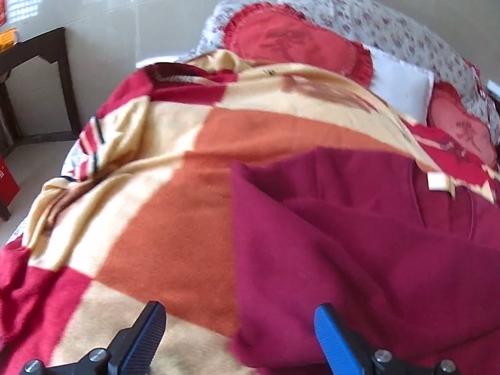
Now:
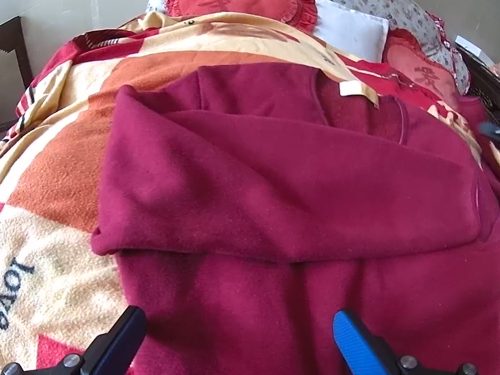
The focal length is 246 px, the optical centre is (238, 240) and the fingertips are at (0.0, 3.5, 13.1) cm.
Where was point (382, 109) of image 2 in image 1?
[457, 201]
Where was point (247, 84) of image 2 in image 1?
[359, 174]
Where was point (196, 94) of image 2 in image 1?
[312, 179]
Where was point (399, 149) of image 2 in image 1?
[470, 246]
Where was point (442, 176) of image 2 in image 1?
[495, 267]
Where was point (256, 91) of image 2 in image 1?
[367, 182]
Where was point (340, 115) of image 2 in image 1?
[429, 211]
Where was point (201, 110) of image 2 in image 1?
[320, 200]
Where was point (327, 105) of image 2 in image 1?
[420, 199]
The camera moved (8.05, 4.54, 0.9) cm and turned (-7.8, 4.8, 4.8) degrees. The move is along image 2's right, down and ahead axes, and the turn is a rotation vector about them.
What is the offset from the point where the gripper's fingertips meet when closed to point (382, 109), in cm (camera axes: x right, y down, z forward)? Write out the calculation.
Same point in image 1: (457, 201)
Lens distortion: too large to triangulate
Depth by eye: about 19.9 cm
Right of the camera: about 15.2 cm
Down from the camera: about -13.8 cm
From the fingertips = (right, down, depth) - fingertips = (15.2, -13.8, 19.9) - (0.0, 3.5, 13.1) = (15.2, -17.3, 6.8) cm
Would the fingertips close on that exact spot? no
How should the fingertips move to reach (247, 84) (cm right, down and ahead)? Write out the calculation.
Same point in image 1: (359, 174)
Lens distortion: too large to triangulate
Depth by eye: about 18.9 cm
Right of the camera: about 0.9 cm
Down from the camera: about -14.1 cm
From the fingertips = (right, down, depth) - fingertips = (0.9, -14.1, 18.9) - (0.0, 3.5, 13.1) = (0.9, -17.6, 5.8) cm
Would the fingertips close on that exact spot? no
